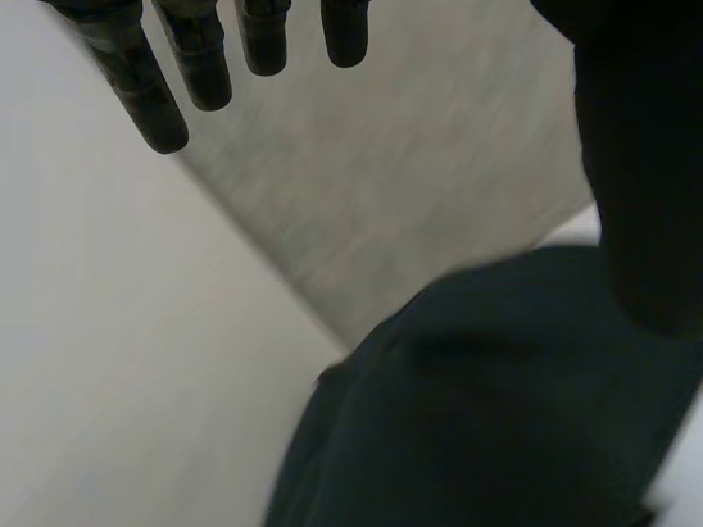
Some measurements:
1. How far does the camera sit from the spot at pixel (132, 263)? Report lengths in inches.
20.0 inches
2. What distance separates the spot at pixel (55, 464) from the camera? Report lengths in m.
0.391 meters
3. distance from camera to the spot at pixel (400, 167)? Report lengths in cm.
58.2 centimeters
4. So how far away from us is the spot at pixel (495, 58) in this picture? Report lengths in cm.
53.4 centimeters
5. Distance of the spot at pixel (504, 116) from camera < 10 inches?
no
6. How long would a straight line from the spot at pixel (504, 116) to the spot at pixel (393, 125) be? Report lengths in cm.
12.4 centimeters
